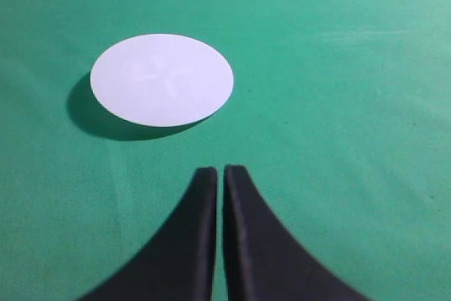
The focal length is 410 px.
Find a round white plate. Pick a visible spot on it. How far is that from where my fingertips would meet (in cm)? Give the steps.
Where the fingertips would meet: at (222, 198), depth ~ 12.0 cm
Round white plate: at (162, 79), depth ~ 34.6 cm
Ahead = object depth - fingertip depth = 34.6 - 12.0 = 22.6 cm
Right of the fingertips ~ -4.6 cm
Down from the fingertips ~ -3.9 cm
Straight-line distance = sqrt(ahead**2 + right**2 + down**2) = sqrt(22.6**2 + (-4.6)**2 + (-3.9)**2) = 23.4 cm
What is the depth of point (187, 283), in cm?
6.5
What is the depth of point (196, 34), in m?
0.411
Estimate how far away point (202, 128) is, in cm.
31.1
